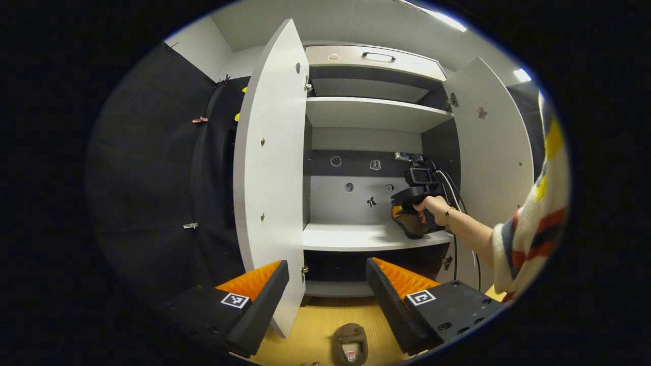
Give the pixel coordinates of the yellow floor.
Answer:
(315, 325)

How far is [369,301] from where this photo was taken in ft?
1.44

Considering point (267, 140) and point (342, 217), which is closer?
point (267, 140)

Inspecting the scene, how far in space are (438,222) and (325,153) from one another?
518 mm

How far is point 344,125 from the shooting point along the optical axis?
2.063 ft

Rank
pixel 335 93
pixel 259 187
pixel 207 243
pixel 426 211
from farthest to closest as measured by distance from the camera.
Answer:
pixel 207 243 → pixel 335 93 → pixel 426 211 → pixel 259 187

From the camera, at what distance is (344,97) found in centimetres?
39.5

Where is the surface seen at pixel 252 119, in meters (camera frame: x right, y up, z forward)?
(-0.080, 0.083, 0.154)

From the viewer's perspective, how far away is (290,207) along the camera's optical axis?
31.0cm

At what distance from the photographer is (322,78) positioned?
1.538 feet

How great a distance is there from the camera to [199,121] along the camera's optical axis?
27.98 inches

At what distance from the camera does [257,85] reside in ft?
0.48

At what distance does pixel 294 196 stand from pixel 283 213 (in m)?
0.07

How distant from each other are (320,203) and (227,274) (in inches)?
35.09

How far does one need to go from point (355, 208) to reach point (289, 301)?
0.50 meters

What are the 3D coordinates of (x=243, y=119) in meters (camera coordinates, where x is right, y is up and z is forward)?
(-0.087, 0.080, 0.146)

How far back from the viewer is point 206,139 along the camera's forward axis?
0.78 metres

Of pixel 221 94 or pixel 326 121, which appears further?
pixel 221 94

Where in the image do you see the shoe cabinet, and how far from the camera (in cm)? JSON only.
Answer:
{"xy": [377, 114], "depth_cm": 47.5}
